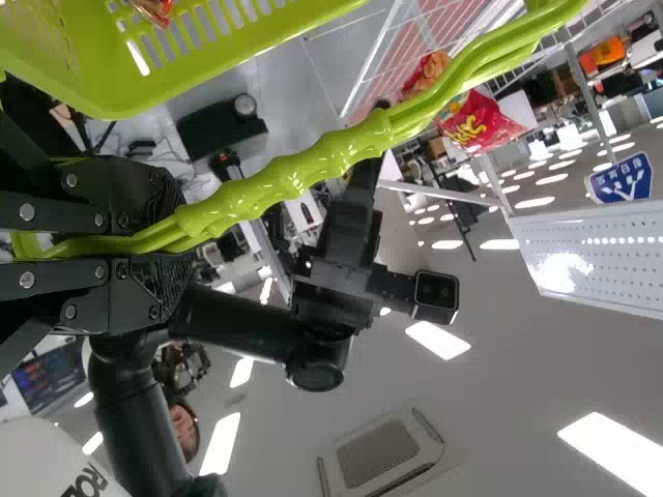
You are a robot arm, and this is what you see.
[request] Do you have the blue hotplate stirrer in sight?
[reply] nope
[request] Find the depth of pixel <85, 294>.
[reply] about 5.7 in
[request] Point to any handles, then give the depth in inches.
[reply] <300, 172>, 6.6 in
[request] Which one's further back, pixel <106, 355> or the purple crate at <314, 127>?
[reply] purple crate not found
